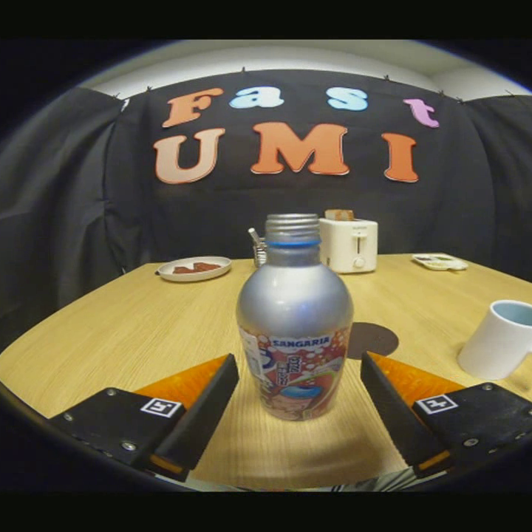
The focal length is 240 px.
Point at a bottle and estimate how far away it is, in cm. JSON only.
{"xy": [294, 325], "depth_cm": 11.3}
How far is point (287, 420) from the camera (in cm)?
15.1
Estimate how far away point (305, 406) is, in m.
0.139
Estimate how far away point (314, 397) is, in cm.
13.5
